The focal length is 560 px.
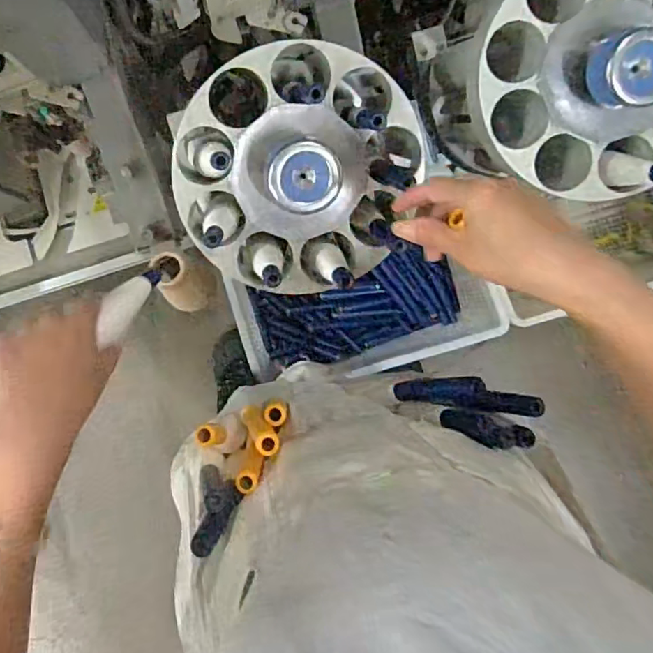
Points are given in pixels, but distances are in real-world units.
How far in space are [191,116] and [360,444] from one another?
334mm

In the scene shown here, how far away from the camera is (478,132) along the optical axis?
0.58m

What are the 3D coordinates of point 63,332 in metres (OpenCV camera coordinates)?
(-0.187, 0.003, 0.375)

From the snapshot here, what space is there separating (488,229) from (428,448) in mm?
170

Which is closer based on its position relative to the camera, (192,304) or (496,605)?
(496,605)

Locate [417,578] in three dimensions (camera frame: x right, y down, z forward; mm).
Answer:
(40, 119, 314)

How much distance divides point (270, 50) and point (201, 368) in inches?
39.41

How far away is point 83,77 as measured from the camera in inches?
24.38

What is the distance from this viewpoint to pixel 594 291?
0.34 metres

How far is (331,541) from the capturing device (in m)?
0.37

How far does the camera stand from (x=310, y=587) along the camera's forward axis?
32.5cm

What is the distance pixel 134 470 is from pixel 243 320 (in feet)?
1.85

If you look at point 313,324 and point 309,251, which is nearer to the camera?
point 309,251

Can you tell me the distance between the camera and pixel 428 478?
40.5cm

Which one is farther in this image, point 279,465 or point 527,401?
point 527,401

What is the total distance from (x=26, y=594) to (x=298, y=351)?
3.207ft

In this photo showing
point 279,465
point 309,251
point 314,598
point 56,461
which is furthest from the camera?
point 309,251

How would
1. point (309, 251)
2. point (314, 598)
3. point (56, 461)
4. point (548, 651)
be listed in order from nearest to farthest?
point (548, 651) < point (314, 598) < point (56, 461) < point (309, 251)

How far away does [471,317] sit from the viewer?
1273mm

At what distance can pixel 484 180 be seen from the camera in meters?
0.37

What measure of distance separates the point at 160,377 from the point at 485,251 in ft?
3.78

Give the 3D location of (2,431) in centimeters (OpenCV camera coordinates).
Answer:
(-20.0, 6.3, 33.0)

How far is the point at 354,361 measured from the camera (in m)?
1.34
